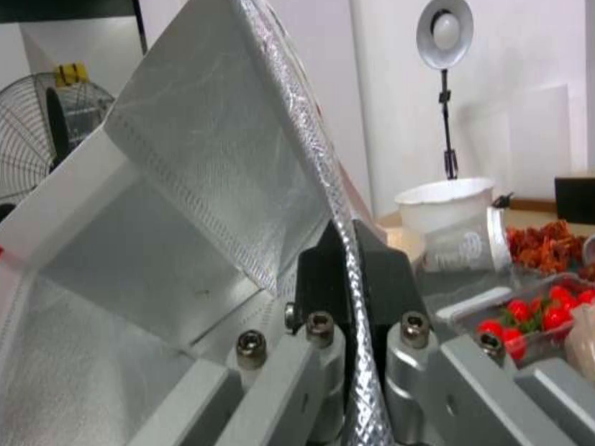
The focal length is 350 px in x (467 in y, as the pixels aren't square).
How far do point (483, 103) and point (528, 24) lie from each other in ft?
0.641

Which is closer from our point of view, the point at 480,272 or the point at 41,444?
the point at 41,444

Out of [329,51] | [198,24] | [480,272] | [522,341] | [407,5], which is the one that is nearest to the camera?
[198,24]

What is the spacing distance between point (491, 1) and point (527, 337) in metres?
0.821

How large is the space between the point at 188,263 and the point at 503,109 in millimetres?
990

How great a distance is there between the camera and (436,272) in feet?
2.085

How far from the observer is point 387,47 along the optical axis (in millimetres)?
1332

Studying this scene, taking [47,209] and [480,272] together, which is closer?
[47,209]

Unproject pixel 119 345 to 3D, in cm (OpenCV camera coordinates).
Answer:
(-12.2, 6.3, 24.6)

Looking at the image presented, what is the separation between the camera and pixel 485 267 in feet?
1.937

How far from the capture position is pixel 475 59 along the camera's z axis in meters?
0.996

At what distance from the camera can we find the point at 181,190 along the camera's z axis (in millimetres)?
218

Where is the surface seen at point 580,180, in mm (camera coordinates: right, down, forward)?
(592, -68, 692)

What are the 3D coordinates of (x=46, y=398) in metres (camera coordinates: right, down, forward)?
(-0.150, 0.079, 0.215)

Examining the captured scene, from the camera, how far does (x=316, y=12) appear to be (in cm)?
150.6

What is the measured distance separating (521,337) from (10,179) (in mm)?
1563

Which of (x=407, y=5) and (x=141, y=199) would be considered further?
(x=407, y=5)

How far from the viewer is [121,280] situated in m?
0.243

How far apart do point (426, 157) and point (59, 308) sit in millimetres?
1216

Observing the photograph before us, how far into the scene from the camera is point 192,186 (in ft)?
0.716

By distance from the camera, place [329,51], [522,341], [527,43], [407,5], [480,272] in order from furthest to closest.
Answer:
1. [329,51]
2. [407,5]
3. [527,43]
4. [480,272]
5. [522,341]

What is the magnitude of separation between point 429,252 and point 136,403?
0.534m

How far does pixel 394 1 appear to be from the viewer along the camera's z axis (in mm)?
1251
